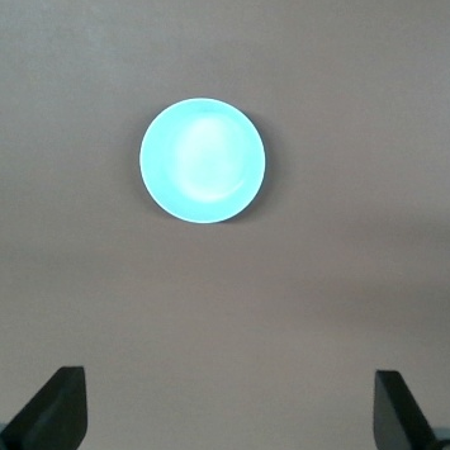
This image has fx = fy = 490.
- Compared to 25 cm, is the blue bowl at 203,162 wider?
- no
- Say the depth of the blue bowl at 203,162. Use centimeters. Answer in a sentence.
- I'd say 50.5 cm.
